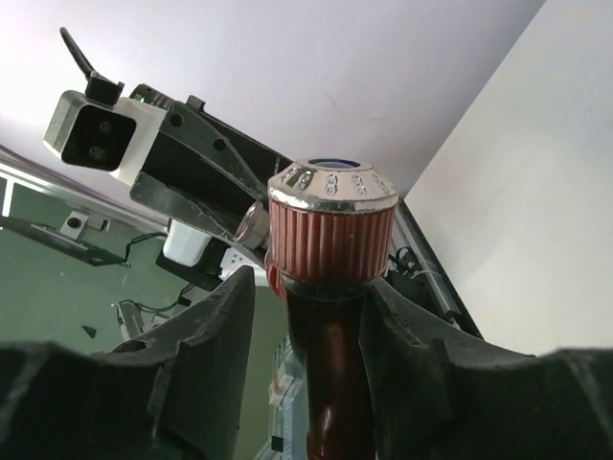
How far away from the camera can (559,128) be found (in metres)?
0.449

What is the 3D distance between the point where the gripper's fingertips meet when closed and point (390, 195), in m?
0.053

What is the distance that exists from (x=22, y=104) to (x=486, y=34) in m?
0.858

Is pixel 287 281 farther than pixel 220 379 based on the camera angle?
Yes

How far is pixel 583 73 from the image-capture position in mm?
450

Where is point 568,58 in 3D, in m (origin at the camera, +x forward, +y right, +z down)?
(0.483, 0.338, -0.223)

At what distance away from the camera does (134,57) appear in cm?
65.8

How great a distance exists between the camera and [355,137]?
0.751 metres

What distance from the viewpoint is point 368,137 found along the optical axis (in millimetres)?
752

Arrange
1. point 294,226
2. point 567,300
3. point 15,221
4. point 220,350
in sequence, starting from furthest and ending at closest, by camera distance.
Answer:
point 15,221, point 567,300, point 294,226, point 220,350

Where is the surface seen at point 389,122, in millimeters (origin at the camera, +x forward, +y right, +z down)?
(737, 157, -212)

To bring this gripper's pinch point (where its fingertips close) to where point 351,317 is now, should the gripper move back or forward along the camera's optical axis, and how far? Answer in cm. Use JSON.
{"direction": "back", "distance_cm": 2.8}

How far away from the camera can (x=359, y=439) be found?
11.8cm

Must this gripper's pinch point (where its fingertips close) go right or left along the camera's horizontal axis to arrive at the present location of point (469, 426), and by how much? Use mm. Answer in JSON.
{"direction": "right", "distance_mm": 26}

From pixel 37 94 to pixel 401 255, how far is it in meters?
0.723

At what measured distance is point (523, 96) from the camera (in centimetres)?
53.5

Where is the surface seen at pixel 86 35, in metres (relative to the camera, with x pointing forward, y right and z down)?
(0.637, -0.384, -0.333)

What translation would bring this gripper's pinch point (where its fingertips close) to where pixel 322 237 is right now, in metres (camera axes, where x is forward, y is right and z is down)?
(-0.041, 0.006, -0.015)

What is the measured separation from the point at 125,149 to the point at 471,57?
0.656 metres

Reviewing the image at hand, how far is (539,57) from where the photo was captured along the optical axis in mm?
537

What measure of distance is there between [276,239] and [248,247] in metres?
0.102

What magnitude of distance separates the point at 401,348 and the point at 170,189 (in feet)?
0.645

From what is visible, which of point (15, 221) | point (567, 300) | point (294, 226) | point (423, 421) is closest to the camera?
point (423, 421)

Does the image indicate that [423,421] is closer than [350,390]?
Yes

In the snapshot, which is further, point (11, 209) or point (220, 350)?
point (11, 209)

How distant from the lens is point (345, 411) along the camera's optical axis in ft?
0.387

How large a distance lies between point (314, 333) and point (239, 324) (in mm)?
24
